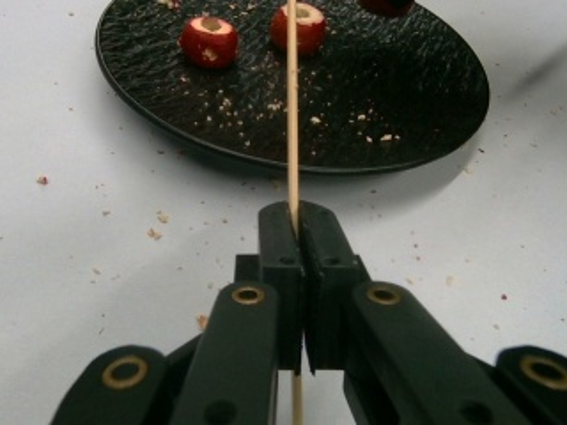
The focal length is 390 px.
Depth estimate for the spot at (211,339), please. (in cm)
6.0 centimeters or so.
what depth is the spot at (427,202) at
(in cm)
Roughly 18.0 centimeters.
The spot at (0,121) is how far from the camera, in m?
It's roughly 0.168 meters from the lens.
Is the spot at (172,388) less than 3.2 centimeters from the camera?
No.
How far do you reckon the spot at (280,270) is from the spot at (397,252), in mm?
approx 95 millimeters
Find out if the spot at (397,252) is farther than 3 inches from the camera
Yes.
